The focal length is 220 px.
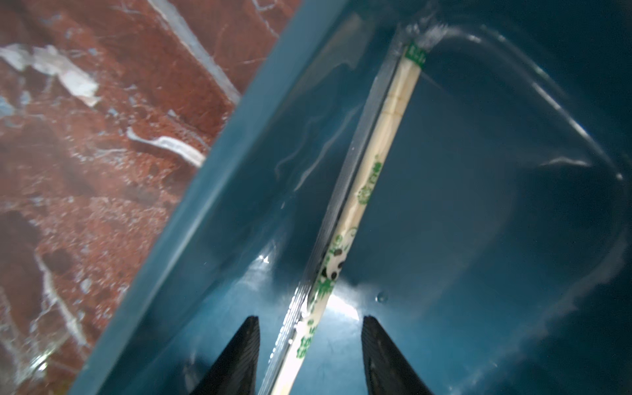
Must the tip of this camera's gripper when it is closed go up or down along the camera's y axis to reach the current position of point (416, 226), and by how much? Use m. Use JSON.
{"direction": "up", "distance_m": 0.039}

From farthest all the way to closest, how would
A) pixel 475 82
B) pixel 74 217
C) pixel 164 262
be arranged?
pixel 74 217
pixel 475 82
pixel 164 262

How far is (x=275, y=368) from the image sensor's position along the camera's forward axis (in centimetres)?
11.3

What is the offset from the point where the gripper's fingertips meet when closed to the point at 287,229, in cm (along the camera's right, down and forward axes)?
(-1.0, -3.7, 0.8)

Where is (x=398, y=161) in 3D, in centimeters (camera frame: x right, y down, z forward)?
(3.8, -1.5, 9.5)

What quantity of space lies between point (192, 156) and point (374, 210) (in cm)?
8.7

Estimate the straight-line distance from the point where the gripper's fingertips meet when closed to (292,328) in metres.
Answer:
0.02

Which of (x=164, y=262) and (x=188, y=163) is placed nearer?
(x=164, y=262)

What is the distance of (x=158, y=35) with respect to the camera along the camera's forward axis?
0.314 feet

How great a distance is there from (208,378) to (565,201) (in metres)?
0.15

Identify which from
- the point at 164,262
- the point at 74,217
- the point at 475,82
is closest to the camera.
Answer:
the point at 164,262

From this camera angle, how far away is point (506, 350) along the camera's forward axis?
0.11 m

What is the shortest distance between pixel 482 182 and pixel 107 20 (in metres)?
0.17

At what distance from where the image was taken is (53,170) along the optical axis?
109mm

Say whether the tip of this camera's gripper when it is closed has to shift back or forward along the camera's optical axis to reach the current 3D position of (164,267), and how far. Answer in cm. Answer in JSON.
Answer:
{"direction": "back", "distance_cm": 5.3}

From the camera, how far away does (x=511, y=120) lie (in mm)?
91

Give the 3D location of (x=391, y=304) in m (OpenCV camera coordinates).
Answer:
(0.040, 0.049, 0.109)

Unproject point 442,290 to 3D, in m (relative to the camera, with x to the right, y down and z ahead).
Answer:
(0.065, 0.041, 0.107)

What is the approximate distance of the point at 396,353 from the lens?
7.2 cm

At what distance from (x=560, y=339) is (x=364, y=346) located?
94 millimetres

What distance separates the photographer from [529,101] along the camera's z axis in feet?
0.29

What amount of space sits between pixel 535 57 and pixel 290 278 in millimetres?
131

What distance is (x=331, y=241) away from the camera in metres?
0.10

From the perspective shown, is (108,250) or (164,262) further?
(108,250)

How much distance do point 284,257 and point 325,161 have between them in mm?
46

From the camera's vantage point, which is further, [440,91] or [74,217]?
[74,217]

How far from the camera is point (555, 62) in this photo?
0.09m
